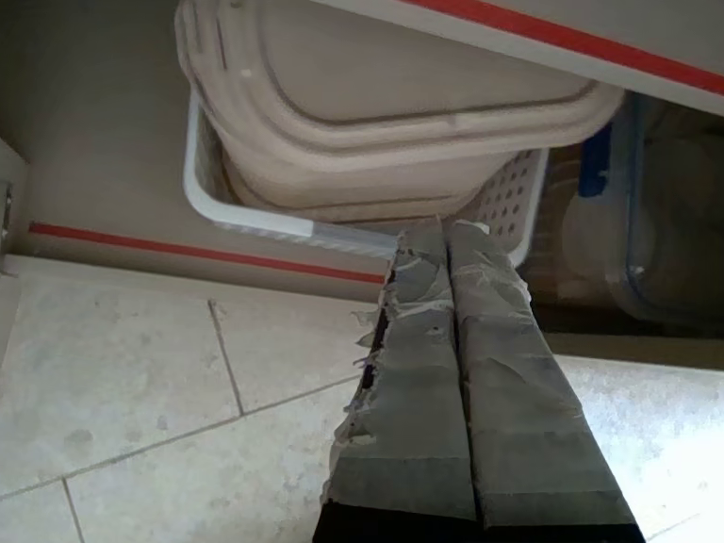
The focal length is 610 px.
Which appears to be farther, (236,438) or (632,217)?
(236,438)

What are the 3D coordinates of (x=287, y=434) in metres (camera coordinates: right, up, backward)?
(-0.082, -0.180, -0.676)

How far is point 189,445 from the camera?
649 mm

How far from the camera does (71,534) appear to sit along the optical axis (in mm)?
614

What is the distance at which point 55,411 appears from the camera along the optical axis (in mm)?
619

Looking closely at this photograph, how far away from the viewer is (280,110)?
304mm

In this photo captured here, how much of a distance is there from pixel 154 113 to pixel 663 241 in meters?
0.471

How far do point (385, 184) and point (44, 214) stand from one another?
1.093ft

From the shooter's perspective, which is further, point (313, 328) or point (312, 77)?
point (313, 328)

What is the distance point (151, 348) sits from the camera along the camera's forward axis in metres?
0.646

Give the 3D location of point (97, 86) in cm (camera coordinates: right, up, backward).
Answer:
(-24.4, 17.1, -57.9)

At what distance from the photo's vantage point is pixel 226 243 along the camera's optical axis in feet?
1.957

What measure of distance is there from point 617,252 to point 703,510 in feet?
1.779

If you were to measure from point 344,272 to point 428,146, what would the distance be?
29.6 cm

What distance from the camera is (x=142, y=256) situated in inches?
22.90

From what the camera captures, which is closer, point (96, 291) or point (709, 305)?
point (709, 305)

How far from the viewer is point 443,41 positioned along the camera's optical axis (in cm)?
31.6
